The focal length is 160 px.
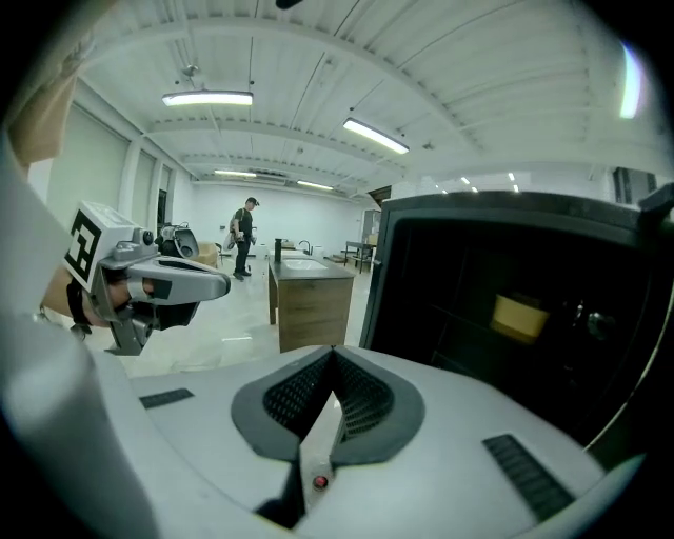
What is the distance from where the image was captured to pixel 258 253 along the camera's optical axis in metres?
5.273

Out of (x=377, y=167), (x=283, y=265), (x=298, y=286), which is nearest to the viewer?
(x=298, y=286)

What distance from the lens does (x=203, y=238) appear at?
440.9cm

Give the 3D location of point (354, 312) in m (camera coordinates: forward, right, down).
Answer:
(2.089, 0.247, 0.631)

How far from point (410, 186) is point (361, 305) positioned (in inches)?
121.65

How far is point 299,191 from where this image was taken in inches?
195.35

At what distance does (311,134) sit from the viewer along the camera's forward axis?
2.454m

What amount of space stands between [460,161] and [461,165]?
0.129m

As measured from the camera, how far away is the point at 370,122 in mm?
1968

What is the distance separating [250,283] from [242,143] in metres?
3.048

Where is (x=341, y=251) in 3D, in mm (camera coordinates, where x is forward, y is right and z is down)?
(5957, 209, -563)

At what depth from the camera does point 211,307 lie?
1677mm

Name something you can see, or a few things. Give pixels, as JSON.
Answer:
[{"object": "person", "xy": [243, 241]}]

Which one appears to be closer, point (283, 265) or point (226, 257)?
point (283, 265)

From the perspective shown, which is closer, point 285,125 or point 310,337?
point 310,337

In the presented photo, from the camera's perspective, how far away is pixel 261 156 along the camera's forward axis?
3337 millimetres

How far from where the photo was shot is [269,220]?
16.696 feet

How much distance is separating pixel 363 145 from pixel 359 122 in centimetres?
116.1
